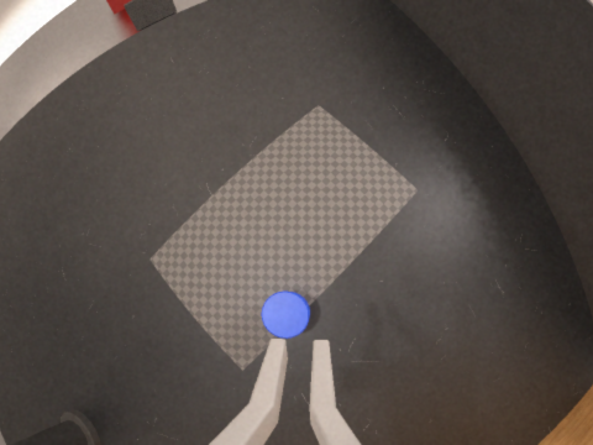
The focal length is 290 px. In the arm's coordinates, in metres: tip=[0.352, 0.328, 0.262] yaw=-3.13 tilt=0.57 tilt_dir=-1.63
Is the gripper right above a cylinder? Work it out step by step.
Cylinder: at (285, 314)
Where the gripper would land: (310, 310)
Offset right in the picture ≈ -0.026 m
Offset up in the picture ≈ -0.002 m
Picture right, in the arm's axes = (cos(yaw), sin(yaw)) = (cos(-3.13), sin(-3.13)) = (-1.000, -0.012)
Picture up, in the arm's axes = (-sin(yaw), cos(yaw)) = (0.012, -1.000)
Move = offset right × picture right + offset up × picture up = -0.026 × (-1.000, -0.012) + (-0.002) × (0.012, -1.000) = (0.026, 0.002) m
New position = tip + move = (0.352, 0.328) + (0.026, 0.002) = (0.378, 0.330) m
Length of the move = √(0.026² + 0.002²) = 0.026 m
Lined up (within 0.02 m)? 0.026 ≥ 0.02, so no
